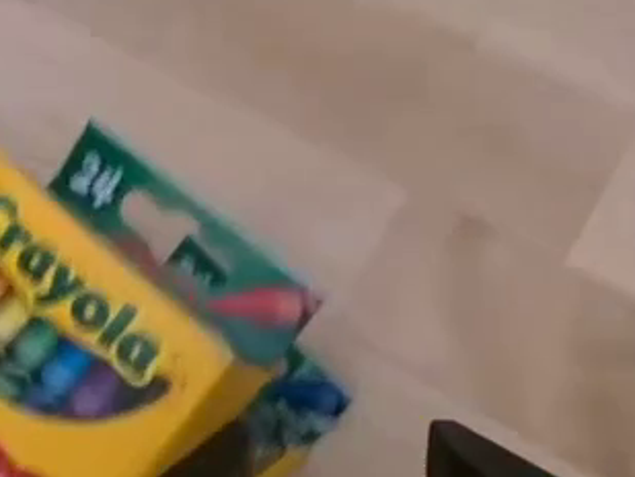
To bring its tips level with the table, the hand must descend 0.079 m.
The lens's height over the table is 0.189 m.
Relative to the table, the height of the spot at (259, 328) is 0.059 m.
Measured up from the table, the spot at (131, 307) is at 0.078 m.
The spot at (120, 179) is 0.052 m above the table.
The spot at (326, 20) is 0.000 m above the table.
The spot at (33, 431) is 0.079 m above the table.
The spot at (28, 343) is 0.079 m above the table.
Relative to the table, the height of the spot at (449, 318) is 0.000 m.
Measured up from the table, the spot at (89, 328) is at 0.078 m.
